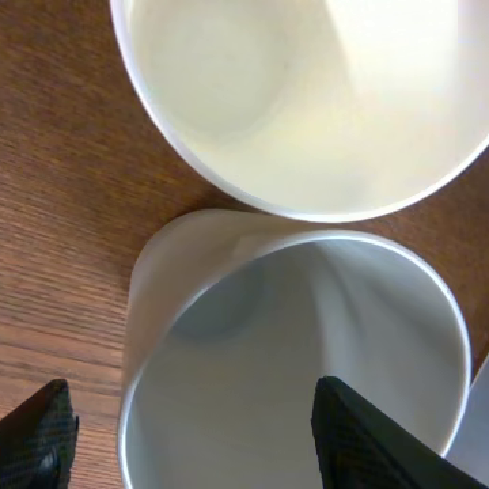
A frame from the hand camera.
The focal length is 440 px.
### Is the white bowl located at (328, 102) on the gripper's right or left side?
right

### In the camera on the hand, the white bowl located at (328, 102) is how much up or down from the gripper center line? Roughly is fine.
0.05 meters up

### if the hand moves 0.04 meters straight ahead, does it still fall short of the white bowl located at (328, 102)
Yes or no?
yes

